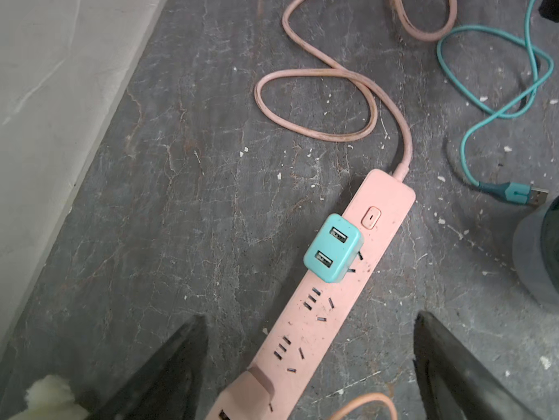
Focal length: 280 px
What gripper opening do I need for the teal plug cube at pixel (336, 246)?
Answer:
Around 30 millimeters.
